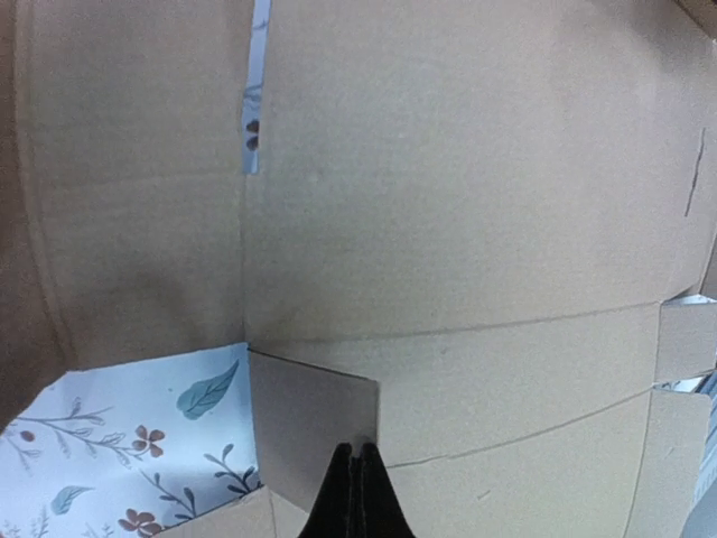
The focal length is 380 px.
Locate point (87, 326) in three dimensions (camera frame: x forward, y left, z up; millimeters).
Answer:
(122, 104, -25)

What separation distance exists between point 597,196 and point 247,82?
0.186 m

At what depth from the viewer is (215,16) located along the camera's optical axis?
0.434 ft

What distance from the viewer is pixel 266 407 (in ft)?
0.420

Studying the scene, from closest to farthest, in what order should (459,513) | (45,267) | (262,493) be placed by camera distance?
(45,267), (262,493), (459,513)

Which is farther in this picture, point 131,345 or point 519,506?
point 519,506

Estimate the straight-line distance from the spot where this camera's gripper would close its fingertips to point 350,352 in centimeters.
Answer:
5.7

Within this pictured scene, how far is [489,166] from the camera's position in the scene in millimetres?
162

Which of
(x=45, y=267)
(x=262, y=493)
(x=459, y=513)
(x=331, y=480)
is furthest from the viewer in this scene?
(x=459, y=513)

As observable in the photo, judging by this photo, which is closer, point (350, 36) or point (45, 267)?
point (45, 267)

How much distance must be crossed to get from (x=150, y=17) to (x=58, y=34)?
46 millimetres

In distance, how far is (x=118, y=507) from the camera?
12.2cm

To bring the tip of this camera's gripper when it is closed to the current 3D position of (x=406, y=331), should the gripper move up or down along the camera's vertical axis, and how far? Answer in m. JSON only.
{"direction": "up", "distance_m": 0.025}

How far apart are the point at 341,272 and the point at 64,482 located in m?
0.158

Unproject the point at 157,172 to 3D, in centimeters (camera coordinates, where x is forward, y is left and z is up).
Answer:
(12.9, 7.5, 3.4)

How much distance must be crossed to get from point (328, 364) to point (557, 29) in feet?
0.737

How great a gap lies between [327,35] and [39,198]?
138 millimetres

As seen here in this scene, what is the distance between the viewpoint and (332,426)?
0.323 feet

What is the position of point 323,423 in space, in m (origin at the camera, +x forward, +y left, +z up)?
(0.101, 0.009, -0.045)

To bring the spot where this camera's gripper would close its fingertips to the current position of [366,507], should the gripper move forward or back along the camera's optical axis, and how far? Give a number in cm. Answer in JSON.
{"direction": "back", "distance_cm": 2.8}

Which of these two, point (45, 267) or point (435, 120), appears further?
point (435, 120)

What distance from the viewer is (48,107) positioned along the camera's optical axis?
115 millimetres

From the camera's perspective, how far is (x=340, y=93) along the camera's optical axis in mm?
145

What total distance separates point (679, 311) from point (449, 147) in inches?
8.19

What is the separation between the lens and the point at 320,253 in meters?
0.144

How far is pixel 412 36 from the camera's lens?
15.2 cm

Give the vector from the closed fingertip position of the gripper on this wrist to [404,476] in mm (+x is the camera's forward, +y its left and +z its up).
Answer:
(63, -23, -45)
